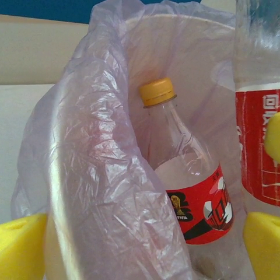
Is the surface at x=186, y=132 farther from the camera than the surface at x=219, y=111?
no
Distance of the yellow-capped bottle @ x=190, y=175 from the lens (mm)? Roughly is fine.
206 millimetres
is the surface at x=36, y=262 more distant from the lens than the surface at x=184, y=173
no
